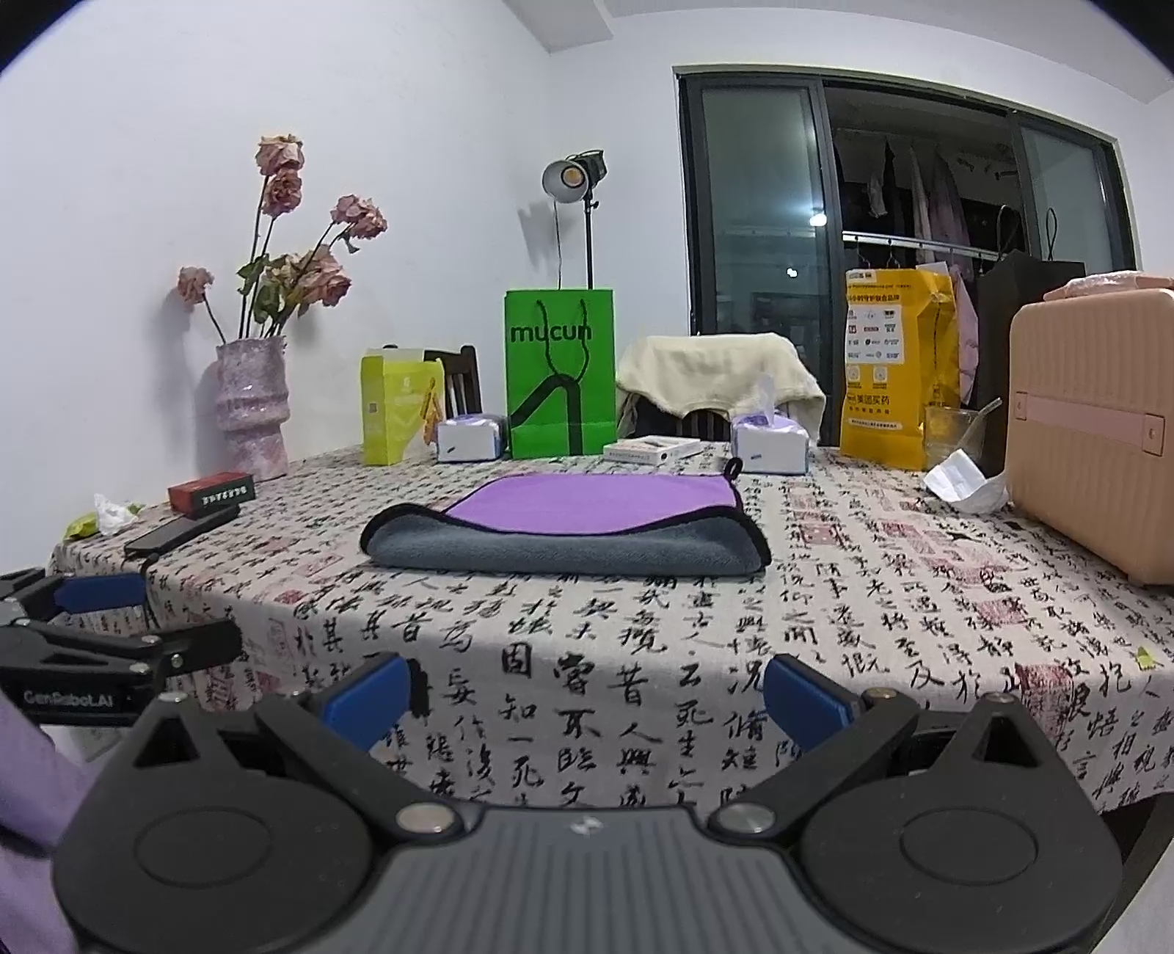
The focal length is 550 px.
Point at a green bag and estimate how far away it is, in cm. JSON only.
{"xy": [560, 336], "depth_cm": 80.7}
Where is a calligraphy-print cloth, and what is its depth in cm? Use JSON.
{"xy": [572, 690], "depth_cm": 26.7}
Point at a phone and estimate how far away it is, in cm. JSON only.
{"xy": [177, 531], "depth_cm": 47.0}
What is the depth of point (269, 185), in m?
0.57
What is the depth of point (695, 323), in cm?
216.7
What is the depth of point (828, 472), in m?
0.70
